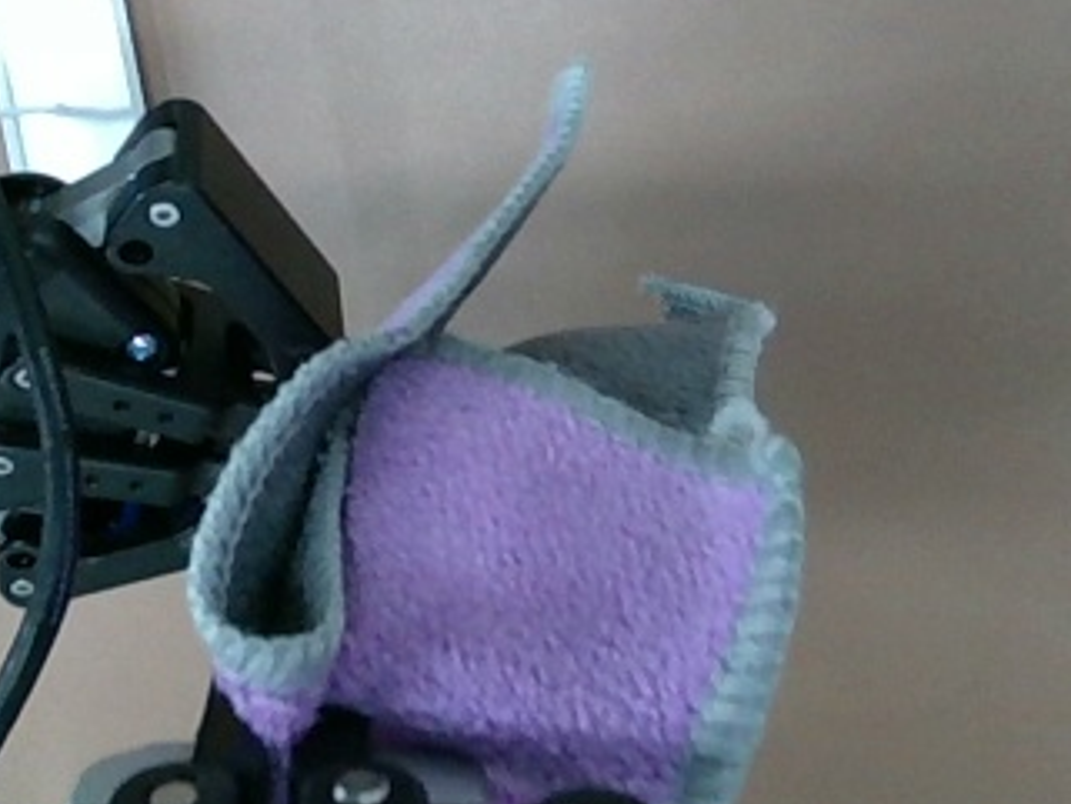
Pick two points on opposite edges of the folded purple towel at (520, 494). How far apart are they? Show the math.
Real span ≈ 5.6 cm
Endpoints: (352, 342), (765, 715)
Span in pixels = sqrt((765 - 352)^2 + (715 - 342)^2) = 557 px
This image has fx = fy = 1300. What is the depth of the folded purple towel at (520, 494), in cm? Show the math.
Distance from the camera = focal length * real span / span in pixels = 1300 * 5.6 / 557 = 13.1 cm
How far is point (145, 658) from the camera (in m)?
0.712
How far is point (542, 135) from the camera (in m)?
0.543
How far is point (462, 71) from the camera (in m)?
0.561
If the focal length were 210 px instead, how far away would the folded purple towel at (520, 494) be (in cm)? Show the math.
Distance from the camera = focal length * real span / span in pixels = 210 * 5.6 / 557 = 2.1 cm
